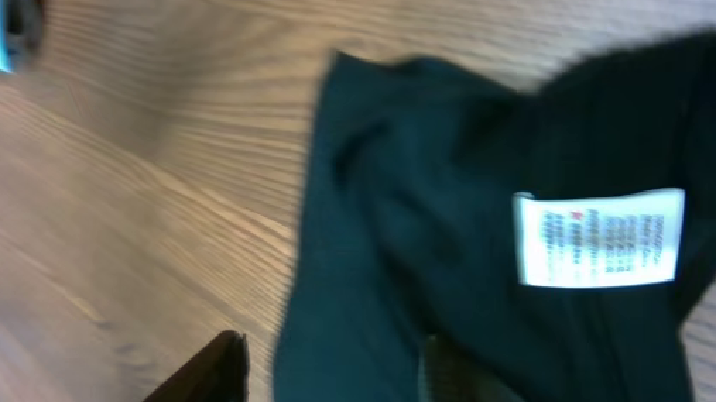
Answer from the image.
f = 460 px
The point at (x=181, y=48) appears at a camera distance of 0.313 meters.
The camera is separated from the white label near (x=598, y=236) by 0.187 meters.
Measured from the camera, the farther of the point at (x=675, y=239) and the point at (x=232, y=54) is the point at (x=232, y=54).
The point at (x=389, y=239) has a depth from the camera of 0.242 meters.
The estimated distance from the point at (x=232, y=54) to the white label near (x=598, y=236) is 0.231 meters.
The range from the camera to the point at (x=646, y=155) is 0.178 meters.
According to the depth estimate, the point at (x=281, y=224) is 0.285 meters from the camera.
